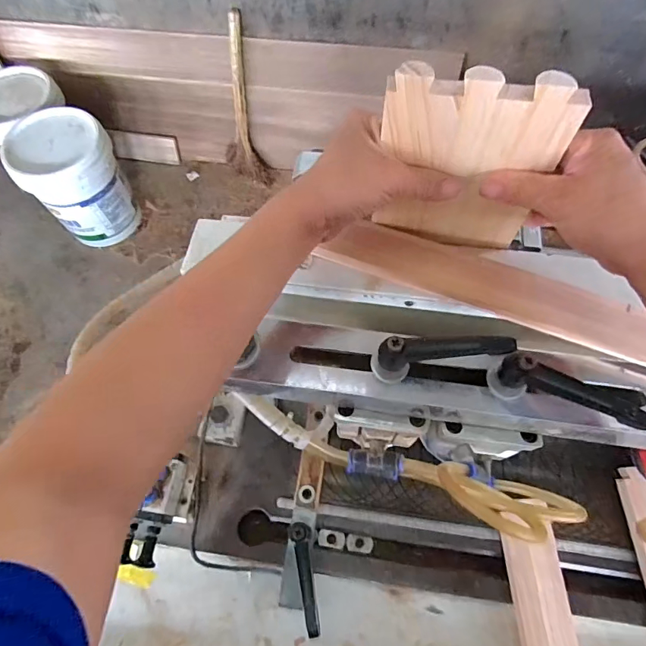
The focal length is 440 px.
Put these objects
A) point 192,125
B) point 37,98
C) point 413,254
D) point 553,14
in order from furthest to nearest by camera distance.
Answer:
point 192,125 → point 37,98 → point 553,14 → point 413,254

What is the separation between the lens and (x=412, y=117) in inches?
11.07

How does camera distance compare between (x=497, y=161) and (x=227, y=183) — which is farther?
(x=227, y=183)

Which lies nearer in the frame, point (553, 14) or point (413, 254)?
point (413, 254)

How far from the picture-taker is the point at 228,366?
27.8cm

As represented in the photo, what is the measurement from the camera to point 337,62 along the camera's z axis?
149.4 centimetres

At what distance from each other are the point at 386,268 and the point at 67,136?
139.5cm

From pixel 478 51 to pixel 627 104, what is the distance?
0.61 metres

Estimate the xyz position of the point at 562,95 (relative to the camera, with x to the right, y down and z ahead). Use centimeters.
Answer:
(13.8, -13.1, 25.4)

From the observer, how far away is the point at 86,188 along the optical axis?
140.3 cm

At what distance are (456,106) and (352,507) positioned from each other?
391 mm

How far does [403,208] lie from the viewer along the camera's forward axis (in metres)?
0.36

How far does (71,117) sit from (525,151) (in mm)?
1482

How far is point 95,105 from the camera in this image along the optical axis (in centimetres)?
171.1

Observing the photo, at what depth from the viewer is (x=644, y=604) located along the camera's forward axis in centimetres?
42.6

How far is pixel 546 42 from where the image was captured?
1.37m

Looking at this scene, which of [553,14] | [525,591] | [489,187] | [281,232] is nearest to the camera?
[281,232]

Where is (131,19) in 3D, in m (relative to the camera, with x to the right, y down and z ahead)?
(-0.622, -0.986, 1.432)

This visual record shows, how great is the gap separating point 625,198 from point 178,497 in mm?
461

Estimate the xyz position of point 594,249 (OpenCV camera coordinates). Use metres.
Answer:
(0.174, -0.048, 0.283)

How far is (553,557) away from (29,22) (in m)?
2.08

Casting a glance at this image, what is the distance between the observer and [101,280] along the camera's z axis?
157.0 cm

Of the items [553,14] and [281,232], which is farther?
[553,14]
